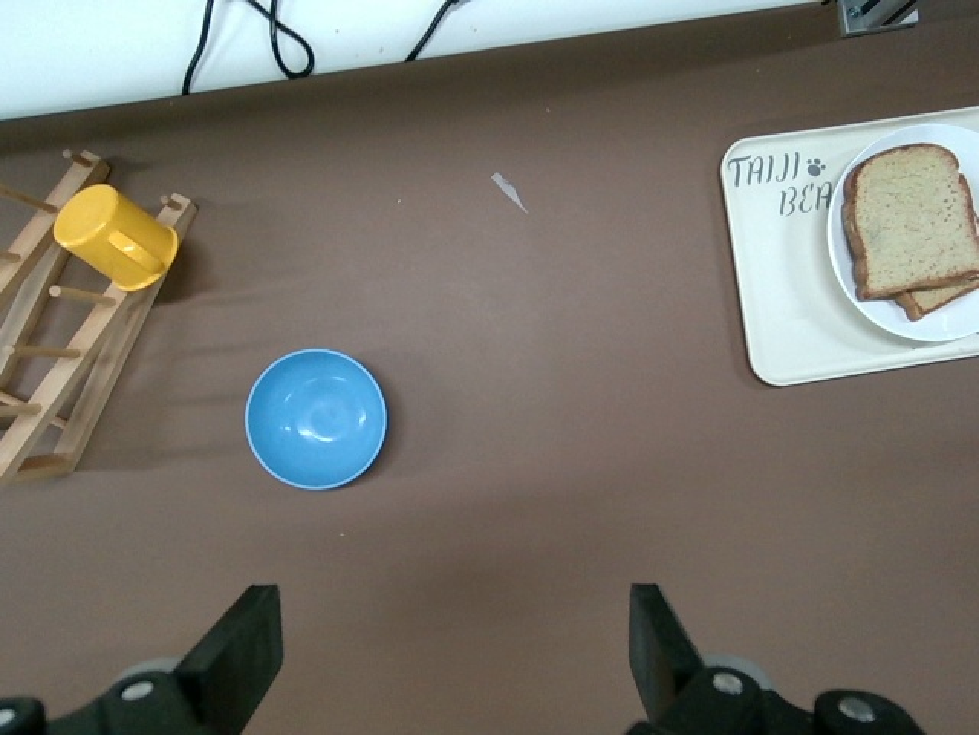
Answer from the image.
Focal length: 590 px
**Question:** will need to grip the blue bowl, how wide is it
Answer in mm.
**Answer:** 134 millimeters

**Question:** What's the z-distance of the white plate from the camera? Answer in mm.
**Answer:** 630 millimeters

